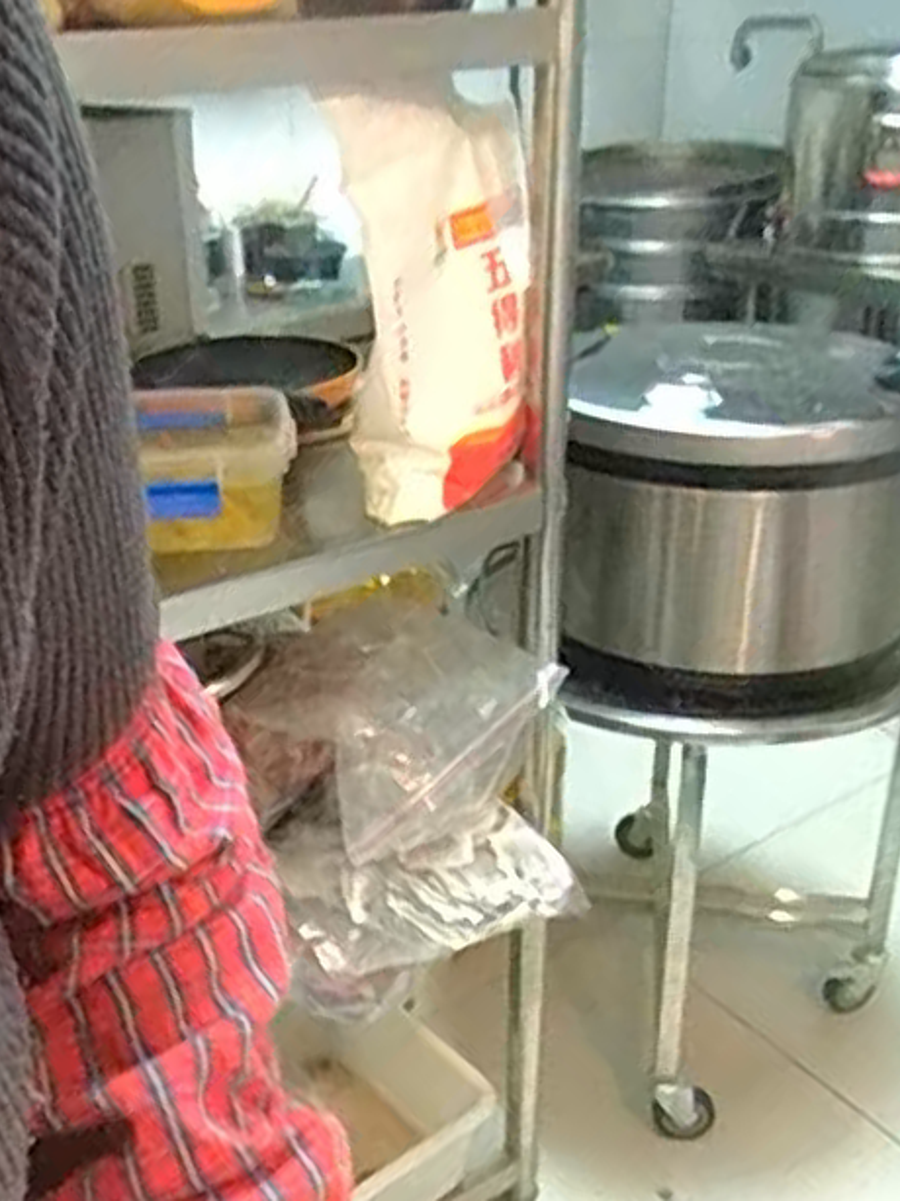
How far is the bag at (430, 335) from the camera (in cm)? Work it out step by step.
Edge pixels: (419, 95), (452, 511)
Actual size ≈ 32.7 cm
Apparent size = √((452 - 419)² + (511 - 95)²) = 417 px
Focal length ≈ 1220 px
Depth = focal length · actual size / apparent size = 1220 · 32.7 / 417 = 95.7 cm
